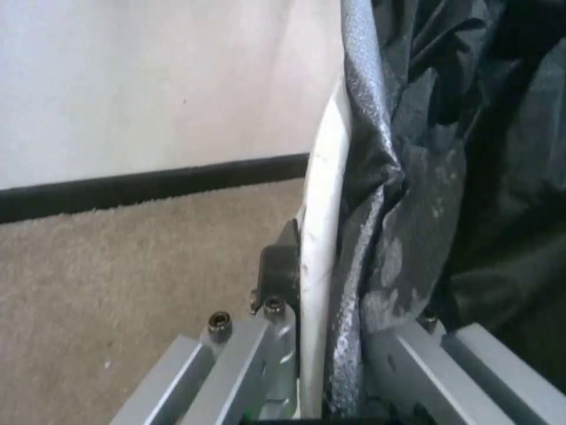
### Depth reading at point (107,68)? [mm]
404

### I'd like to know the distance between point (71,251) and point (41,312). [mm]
83

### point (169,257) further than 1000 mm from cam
No.

